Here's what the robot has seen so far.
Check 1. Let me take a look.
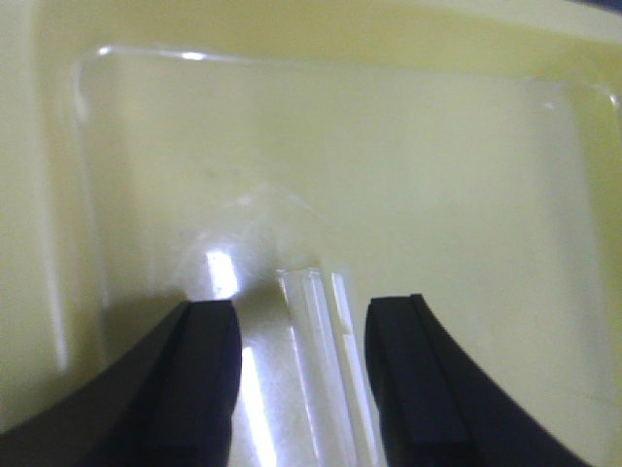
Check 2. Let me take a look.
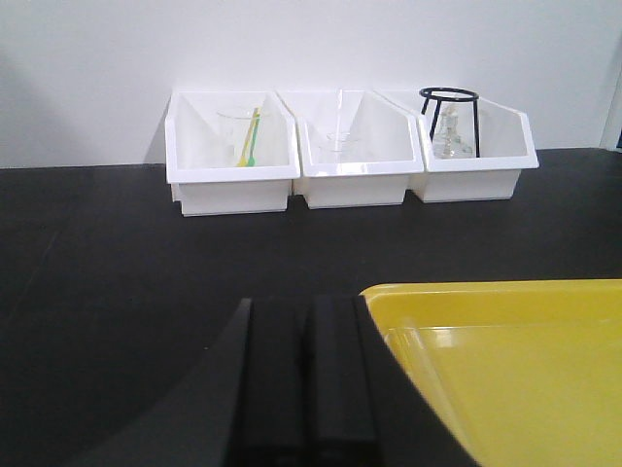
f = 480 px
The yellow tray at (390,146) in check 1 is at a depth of 0.196 m.
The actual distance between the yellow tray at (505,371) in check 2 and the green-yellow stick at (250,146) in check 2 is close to 0.436 m.
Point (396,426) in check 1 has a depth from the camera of 0.081 m.
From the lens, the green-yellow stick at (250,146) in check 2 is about 0.673 m away.
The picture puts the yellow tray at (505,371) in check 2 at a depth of 0.370 m.
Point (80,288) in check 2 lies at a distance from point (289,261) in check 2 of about 0.203 m.
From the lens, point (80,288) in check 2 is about 0.453 m away.
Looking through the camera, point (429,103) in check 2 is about 0.694 m away.
